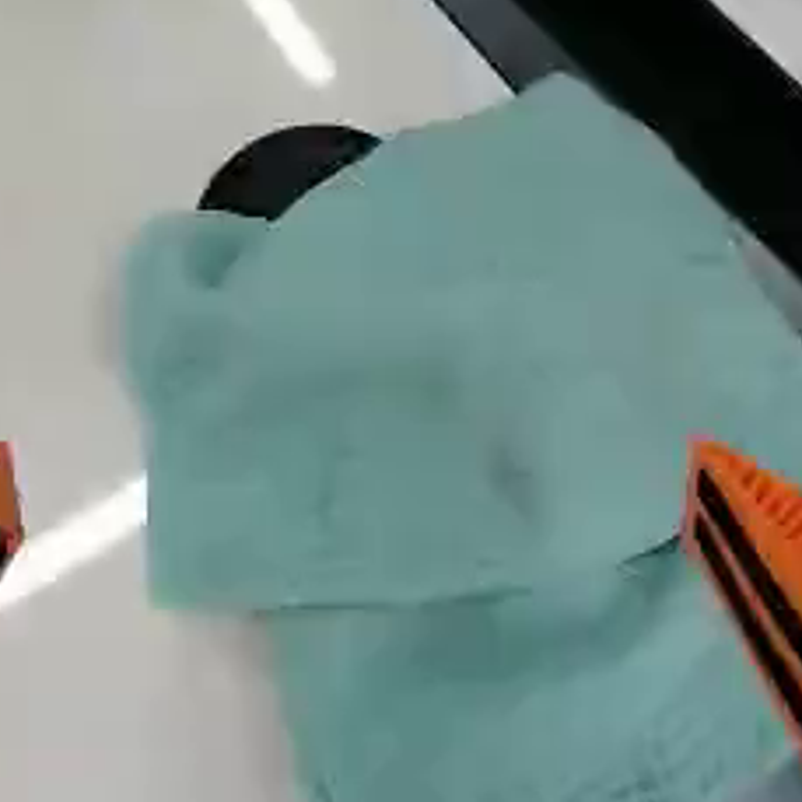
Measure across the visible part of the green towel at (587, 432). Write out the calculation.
Real size ≈ 18.2 cm
Opposite edges: (268, 617), (784, 318)
Size in pixels = √((784 - 268)² + (617 - 318)²) = 596 px
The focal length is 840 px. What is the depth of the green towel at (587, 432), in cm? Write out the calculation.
Distance from the camera = focal length × real size / size in pixels = 840 × 18.2 / 596 = 25.7 cm
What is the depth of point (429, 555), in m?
0.226
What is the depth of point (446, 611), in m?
0.226
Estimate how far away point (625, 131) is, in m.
0.285
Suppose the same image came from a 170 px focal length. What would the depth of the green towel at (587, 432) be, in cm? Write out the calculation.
Distance from the camera = focal length × real size / size in pixels = 170 × 18.2 / 596 = 5.2 cm
